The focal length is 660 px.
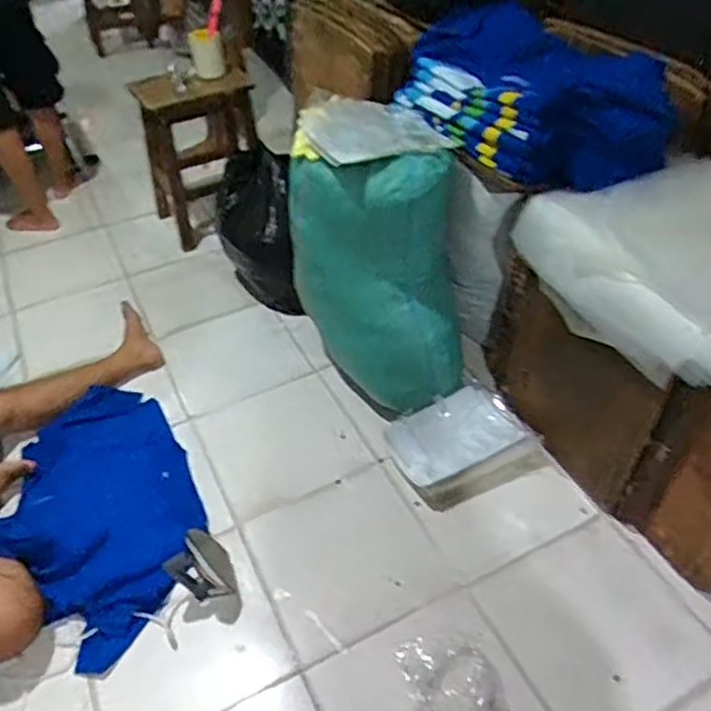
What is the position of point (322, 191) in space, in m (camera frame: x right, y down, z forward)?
(-0.083, -0.408, 1.651)

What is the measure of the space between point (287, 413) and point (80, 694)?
0.827 m

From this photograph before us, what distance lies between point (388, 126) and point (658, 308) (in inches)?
32.34

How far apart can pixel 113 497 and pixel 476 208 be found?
1192mm

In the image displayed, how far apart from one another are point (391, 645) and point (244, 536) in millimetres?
453

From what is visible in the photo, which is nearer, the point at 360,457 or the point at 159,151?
the point at 360,457

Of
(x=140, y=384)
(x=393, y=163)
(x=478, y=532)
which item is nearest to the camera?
(x=393, y=163)

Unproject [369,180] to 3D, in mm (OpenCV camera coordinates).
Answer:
(32, -419, 1584)

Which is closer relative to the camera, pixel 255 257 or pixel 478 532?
pixel 478 532

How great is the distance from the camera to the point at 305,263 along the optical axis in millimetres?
1828

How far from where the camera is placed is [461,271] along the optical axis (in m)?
1.811

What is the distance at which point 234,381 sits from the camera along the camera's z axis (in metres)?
2.132

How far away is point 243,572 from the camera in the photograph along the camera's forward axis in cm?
154.2

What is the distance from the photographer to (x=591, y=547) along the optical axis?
155.0cm

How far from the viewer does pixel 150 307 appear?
2.624 metres

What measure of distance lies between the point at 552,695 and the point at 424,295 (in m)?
1.015

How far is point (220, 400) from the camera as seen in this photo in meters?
2.127

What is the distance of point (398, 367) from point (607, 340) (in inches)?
23.49

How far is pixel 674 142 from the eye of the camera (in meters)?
1.618

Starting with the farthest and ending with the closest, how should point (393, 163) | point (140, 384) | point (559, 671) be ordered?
point (140, 384), point (393, 163), point (559, 671)

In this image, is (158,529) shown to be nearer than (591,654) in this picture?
No

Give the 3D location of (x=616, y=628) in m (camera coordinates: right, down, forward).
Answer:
(0.562, 0.586, 1.427)

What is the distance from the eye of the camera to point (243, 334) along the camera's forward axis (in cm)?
214.5
